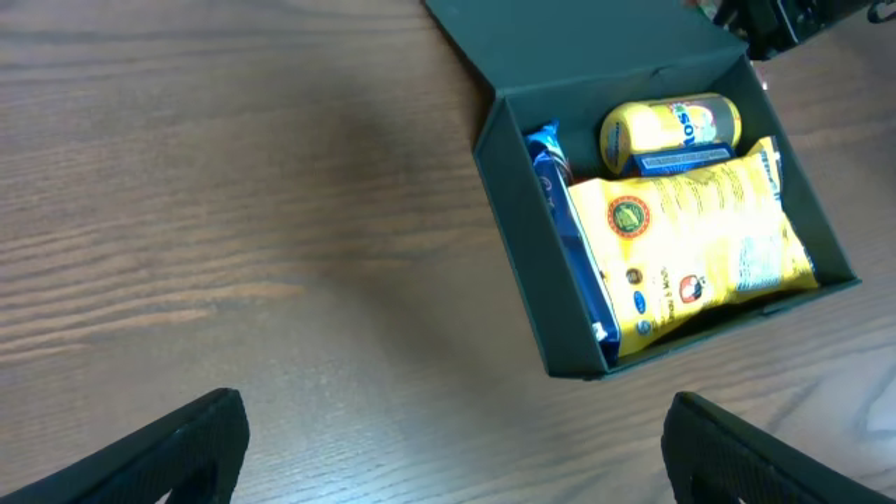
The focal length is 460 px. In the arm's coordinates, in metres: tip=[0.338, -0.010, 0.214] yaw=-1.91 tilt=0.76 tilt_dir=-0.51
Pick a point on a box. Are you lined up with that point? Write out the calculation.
Box: pixel (570, 56)
Where the gripper would land if lowered straight down: (397, 395)
Offset right in the picture ≈ 0.108 m
Offset up in the picture ≈ 0.228 m
Picture right, in the arm's axes = (cos(yaw), sin(yaw)) = (cos(-1.91), sin(-1.91)) = (-0.333, -0.943)
Picture up, in the arm's axes = (-sin(yaw), cos(yaw)) = (0.943, -0.333)
Move = offset right * picture right + offset up * picture up = 0.108 * (-0.333, -0.943) + 0.228 * (0.943, -0.333) = (0.179, -0.178) m
Target = tip + move = (0.338, -0.010) + (0.179, -0.178) = (0.517, -0.188) m
Distance to move = sqrt(0.179^2 + (-0.178)^2) = 0.252 m
Lined up (within 0.02 m)? 0.252 >= 0.02, so no
